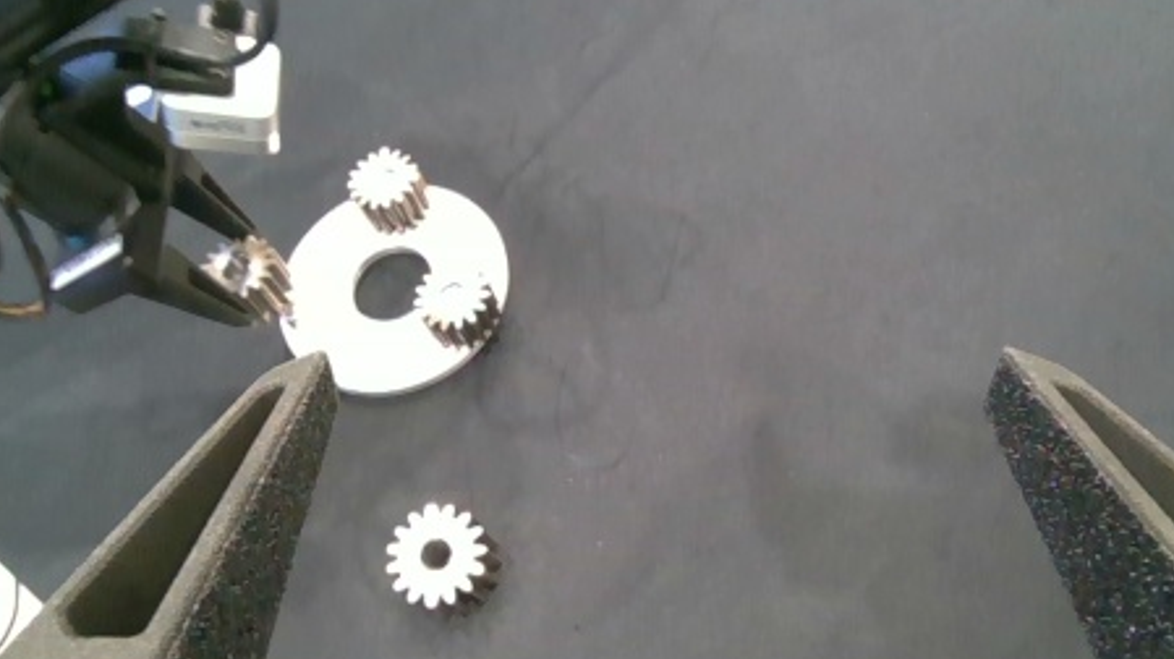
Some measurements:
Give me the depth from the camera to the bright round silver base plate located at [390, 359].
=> 18.7 inches
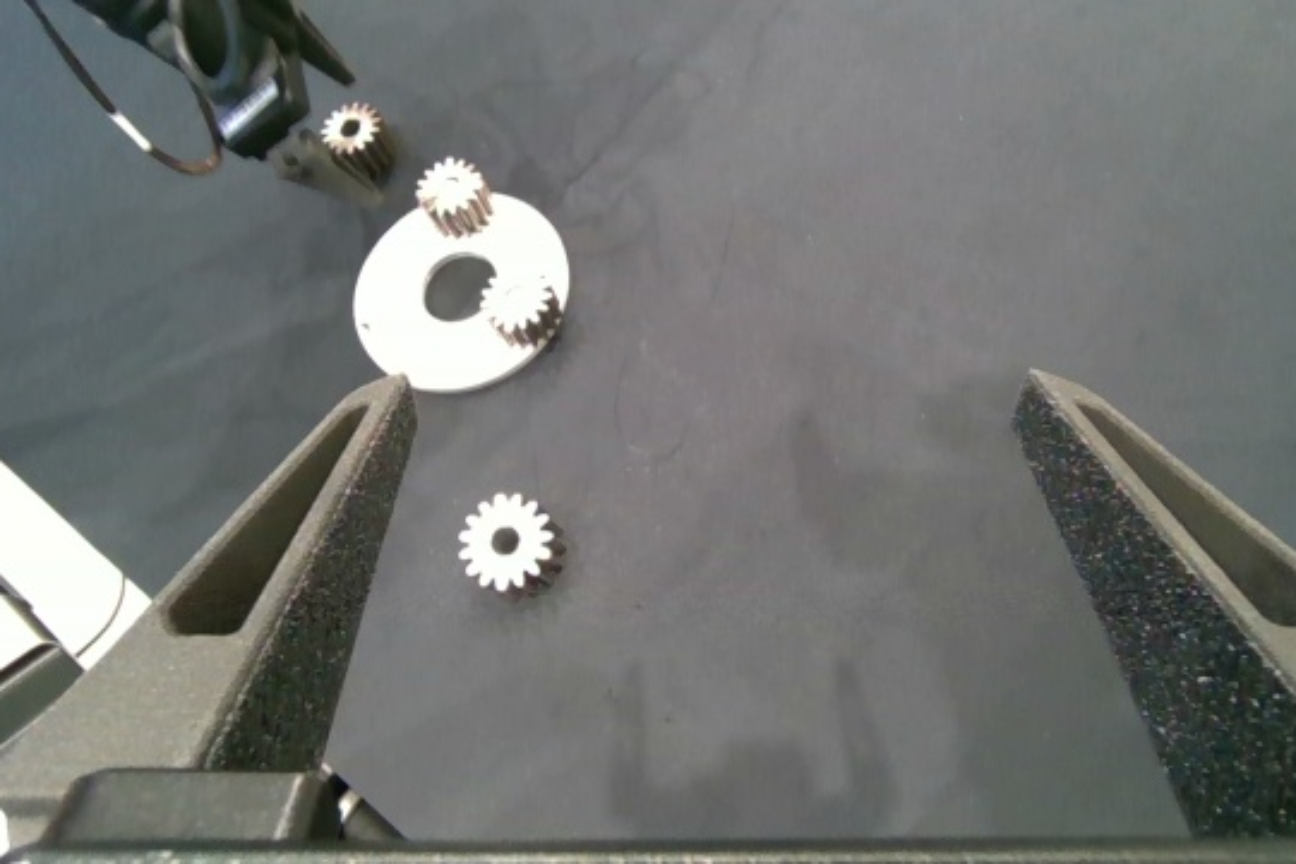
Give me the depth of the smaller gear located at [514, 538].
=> 16.4 inches
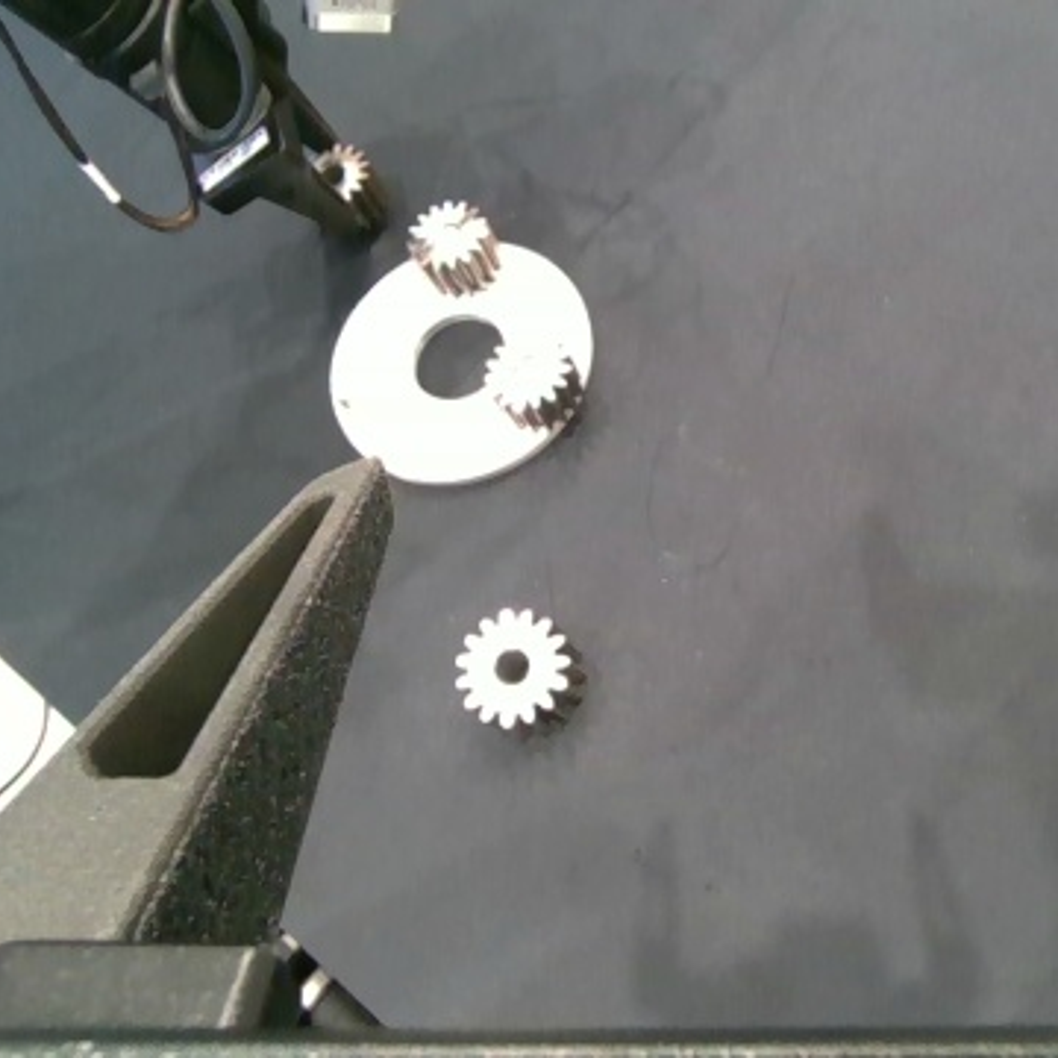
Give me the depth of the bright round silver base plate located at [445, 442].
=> 18.5 inches
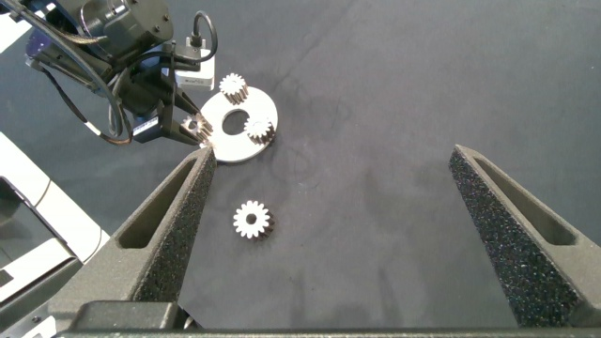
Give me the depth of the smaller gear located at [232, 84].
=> 19.4 inches
